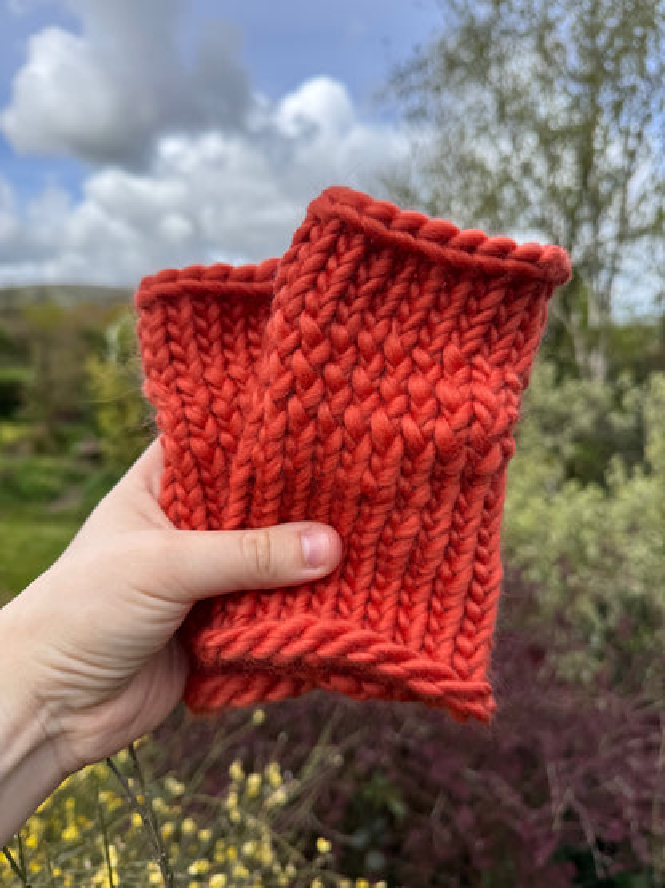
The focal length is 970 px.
distance from the pair of fingerless gloves at (349, 447) to the spot at (434, 551) - 0.05 meters
est. distance the spot at (339, 348) to the spot at (334, 496) - 0.05 meters
the pair of fingerless gloves distance to camera - 0.32 meters
the spot at (334, 496) depth estimate - 0.33 meters
viewer distance to the spot at (434, 551) - 0.33 meters
